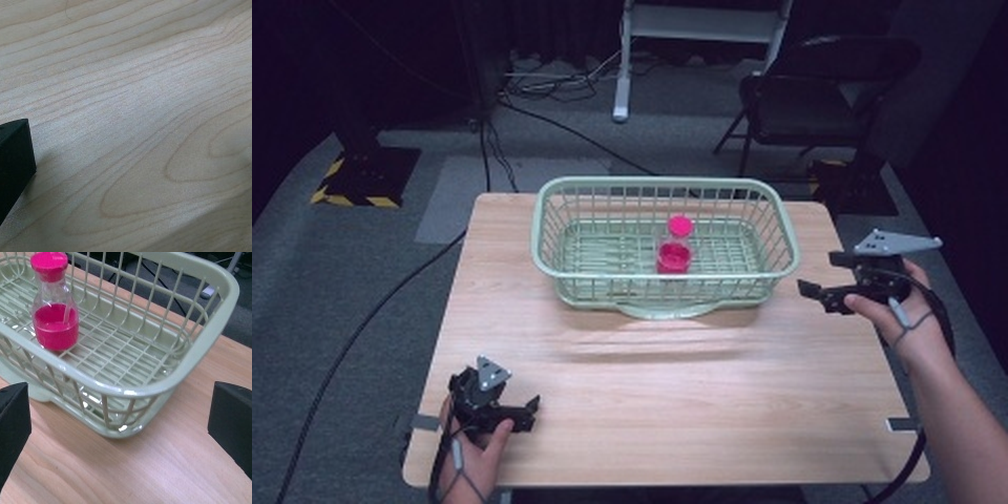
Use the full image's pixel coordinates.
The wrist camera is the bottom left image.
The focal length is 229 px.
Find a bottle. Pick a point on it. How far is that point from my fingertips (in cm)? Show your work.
Where the fingertips would meet: pixel (115, 395), depth: about 11.2 cm
Bottle: pixel (55, 301), depth: about 28.4 cm
Ahead = object depth - fingertip depth = 28.4 - 11.2 = 17.2 cm
Right of the fingertips: about -6.1 cm
Down from the fingertips: about -10.4 cm
Distance = sqrt(ahead^2 + right^2 + down^2) = sqrt(17.2^2 + (-6.1)^2 + (-10.4)^2) = 21.0 cm
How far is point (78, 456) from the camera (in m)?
0.279
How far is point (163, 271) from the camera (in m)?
1.712
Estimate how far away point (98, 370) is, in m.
0.319
